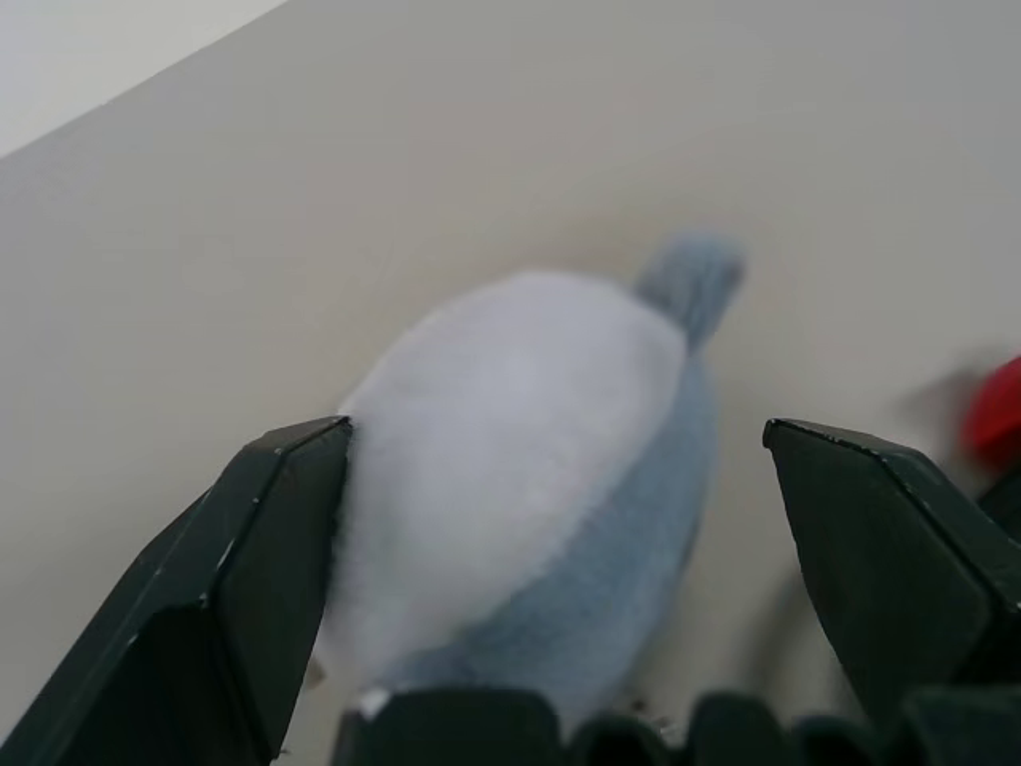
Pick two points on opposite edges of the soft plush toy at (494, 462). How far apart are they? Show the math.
Actual size: about 5.7 cm
Endpoints: (355, 442), (705, 493)
Apparent size = sqrt((705 - 355)^2 + (493 - 442)^2) = 354 px
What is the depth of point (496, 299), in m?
0.111
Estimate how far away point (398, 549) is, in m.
0.087
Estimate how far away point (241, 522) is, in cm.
6.6
